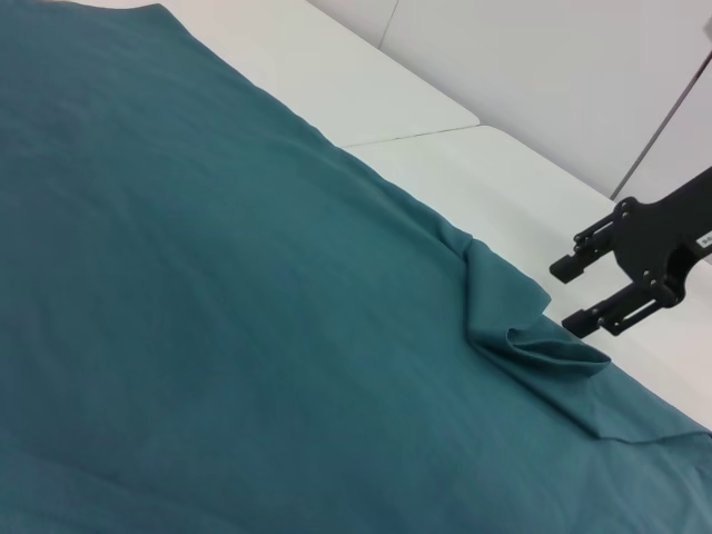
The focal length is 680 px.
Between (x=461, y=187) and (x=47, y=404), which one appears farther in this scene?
(x=461, y=187)

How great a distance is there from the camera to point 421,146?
2.329ft

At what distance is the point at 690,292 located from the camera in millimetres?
672

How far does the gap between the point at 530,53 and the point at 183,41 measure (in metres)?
0.421

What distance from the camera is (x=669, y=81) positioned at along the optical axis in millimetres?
753

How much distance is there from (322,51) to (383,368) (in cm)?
55.9

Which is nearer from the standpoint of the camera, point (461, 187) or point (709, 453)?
point (709, 453)

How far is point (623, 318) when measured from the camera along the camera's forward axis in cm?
46.9

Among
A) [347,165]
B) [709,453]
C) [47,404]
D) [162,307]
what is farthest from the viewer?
[347,165]

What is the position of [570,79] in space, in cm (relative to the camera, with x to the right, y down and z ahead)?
(26.5, -22.9, 81.6)

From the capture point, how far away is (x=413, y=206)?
1.838 feet

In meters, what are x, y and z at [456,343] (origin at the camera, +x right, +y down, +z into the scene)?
(0.070, 0.047, 0.436)

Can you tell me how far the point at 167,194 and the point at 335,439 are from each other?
0.210 meters

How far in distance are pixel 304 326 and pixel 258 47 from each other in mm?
470

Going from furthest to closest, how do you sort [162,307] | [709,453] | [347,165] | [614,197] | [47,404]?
[614,197], [347,165], [709,453], [162,307], [47,404]

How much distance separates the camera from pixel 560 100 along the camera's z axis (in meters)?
0.830

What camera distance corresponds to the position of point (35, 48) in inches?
21.43

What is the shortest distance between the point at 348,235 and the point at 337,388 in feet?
0.531

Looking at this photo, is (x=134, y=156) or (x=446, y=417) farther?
(x=134, y=156)

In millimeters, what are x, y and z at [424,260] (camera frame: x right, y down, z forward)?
(56, -7, 503)

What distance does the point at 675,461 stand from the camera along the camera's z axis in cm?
42.1

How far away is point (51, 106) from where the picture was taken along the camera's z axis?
1.582 feet

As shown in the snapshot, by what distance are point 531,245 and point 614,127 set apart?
0.277m
